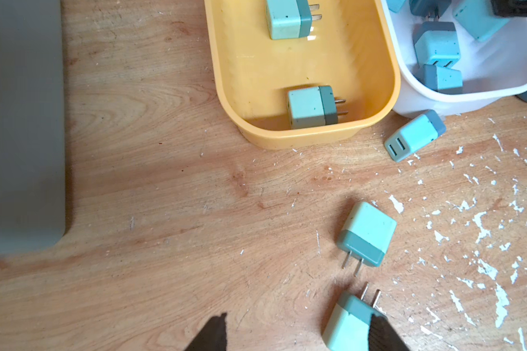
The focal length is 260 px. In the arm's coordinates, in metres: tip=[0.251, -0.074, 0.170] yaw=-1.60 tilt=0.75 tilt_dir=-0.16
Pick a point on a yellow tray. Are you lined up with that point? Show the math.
Yellow tray: pixel (320, 54)
Going straight down, the gripper lands at: (274, 286)
Error right in the picture ≈ 0.050 m
Error up in the picture ≈ 0.238 m
Picture right, in the arm's axes = (cos(yaw), sin(yaw)) = (cos(-1.60), sin(-1.60)) = (-0.029, -1.000)
Picture up, in the arm's axes = (-sin(yaw), cos(yaw)) = (1.000, -0.029)
Move = error right · picture right + error up · picture up = 0.050 · (-0.029, -1.000) + 0.238 · (1.000, -0.029) = (0.237, -0.057) m
Target = tip + move = (0.251, -0.074) + (0.237, -0.057) = (0.488, -0.131) m
Distance to move = √(0.237² + (-0.057)²) = 0.244 m
Lined up (within 0.02 m)? 0.244 ≥ 0.02, so no
